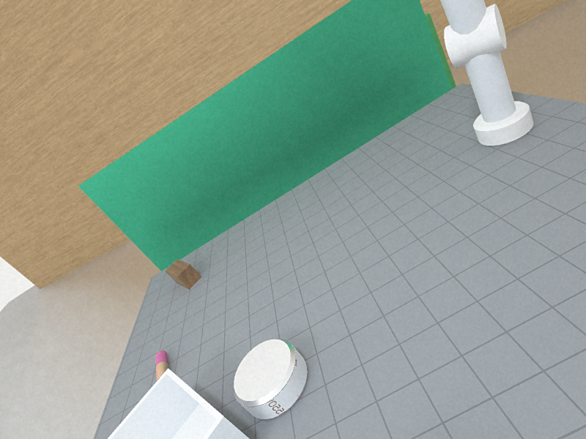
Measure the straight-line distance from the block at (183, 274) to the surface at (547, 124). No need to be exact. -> About 682mm.
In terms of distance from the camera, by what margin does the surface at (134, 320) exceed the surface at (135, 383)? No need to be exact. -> About 2019mm.
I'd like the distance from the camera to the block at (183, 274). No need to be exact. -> About 752mm.
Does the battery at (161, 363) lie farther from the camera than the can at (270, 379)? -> Yes.
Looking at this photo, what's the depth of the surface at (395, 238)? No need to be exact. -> About 533mm.
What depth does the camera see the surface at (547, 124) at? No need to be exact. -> About 550mm.
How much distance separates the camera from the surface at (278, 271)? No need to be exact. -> About 632mm.
